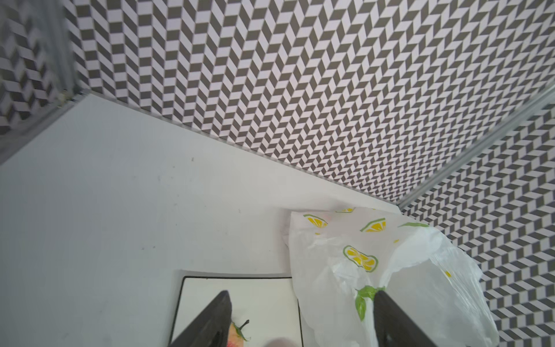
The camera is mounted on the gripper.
**Question:** What's the distance to the spot at <423, 293> from the camera position? Reply in plain English.
**Answer:** The camera is 38.3 centimetres from the spot at <423, 293>.

**Question:** The spot at <511, 221> and the spot at <92, 60>: which one is nearer to the camera? Reply in plain English.
**Answer:** The spot at <92, 60> is closest.

**Question:** Quick one: depth of the spot at <96, 10>? Reply in plain English.
**Answer:** Its depth is about 37.9 centimetres.

**Question:** Am I right that the spot at <504, 115> is closer to the camera than the spot at <353, 46>, or not?
**Answer:** No.

**Question:** Checking: how far is the spot at <74, 96> from my camera right now? Reply in plain English.
**Answer:** Somewhere near 43.4 centimetres.

